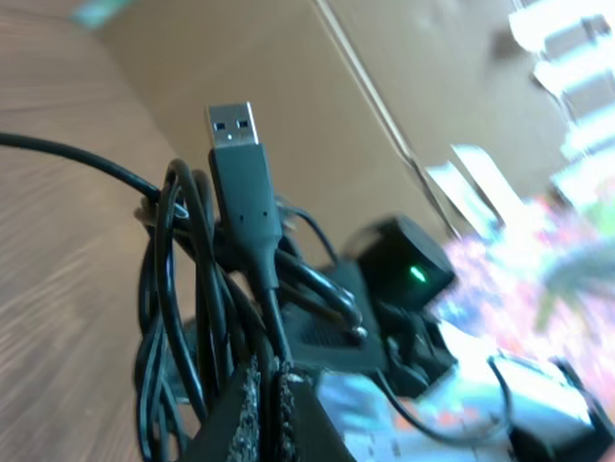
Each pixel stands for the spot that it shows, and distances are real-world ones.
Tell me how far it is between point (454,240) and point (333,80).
Roughly 44.7 centimeters in a straight line.
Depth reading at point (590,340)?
Roughly 109.3 centimeters from the viewpoint.
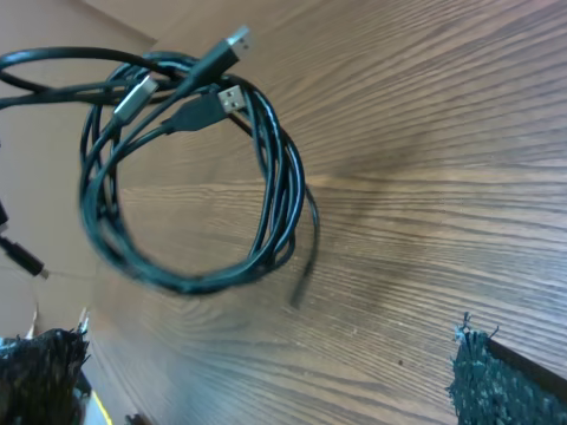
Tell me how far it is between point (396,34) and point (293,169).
Roughly 19.0 centimeters in a straight line.
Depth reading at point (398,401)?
Roughly 27.1 centimeters from the viewpoint.
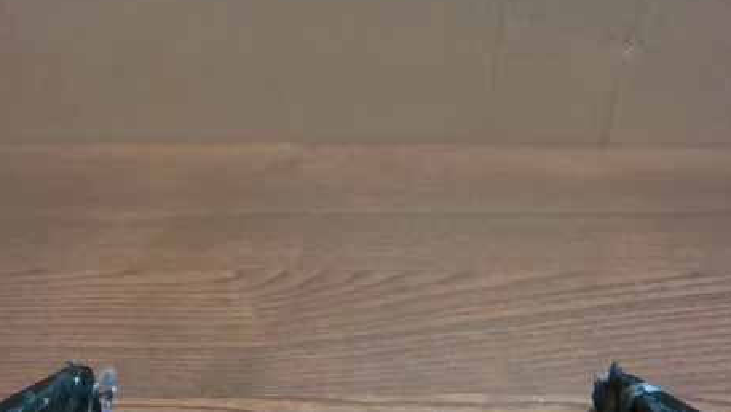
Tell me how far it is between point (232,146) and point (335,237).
Roughly 23.1 centimeters in a straight line.
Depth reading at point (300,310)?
Roughly 36.0 centimeters from the viewpoint.
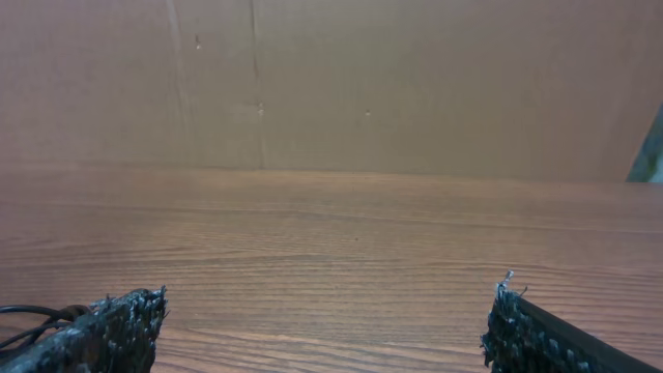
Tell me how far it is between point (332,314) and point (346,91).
Roughly 37.2 centimeters in a straight line.
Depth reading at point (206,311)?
Roughly 33.4 centimeters from the viewpoint.
